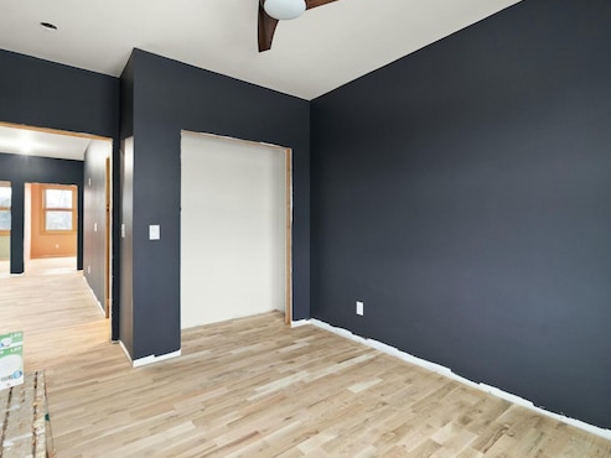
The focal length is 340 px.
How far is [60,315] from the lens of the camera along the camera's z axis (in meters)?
4.37

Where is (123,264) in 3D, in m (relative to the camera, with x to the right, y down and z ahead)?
(-1.76, 0.33, 3.29)

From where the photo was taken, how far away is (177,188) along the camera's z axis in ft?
10.2

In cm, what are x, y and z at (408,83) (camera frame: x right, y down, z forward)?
(91, -130, 301)

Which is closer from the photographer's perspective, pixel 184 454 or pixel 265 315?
pixel 184 454

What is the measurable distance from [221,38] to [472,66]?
1974 mm

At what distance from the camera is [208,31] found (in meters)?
2.58

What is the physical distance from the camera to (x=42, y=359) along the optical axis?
9.87 feet

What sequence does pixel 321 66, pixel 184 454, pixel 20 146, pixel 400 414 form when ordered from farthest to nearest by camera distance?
pixel 20 146 > pixel 321 66 > pixel 400 414 > pixel 184 454

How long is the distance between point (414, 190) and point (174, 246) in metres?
2.22

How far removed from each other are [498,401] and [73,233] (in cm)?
1117

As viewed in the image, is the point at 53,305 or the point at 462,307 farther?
the point at 53,305

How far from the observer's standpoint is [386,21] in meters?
2.48

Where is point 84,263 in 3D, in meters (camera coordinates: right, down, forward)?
(-4.60, 0.69, 7.09)

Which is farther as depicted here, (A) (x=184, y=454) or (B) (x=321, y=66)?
(B) (x=321, y=66)

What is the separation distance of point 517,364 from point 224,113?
10.6ft

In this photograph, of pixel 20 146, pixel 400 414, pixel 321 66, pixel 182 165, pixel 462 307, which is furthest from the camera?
pixel 20 146

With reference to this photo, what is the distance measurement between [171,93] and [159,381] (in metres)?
2.44

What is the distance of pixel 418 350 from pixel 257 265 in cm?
225

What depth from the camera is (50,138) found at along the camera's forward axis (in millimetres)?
5622

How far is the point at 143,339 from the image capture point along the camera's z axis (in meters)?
2.95

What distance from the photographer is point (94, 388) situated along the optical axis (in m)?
2.55

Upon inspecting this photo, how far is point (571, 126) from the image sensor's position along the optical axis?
6.93 feet
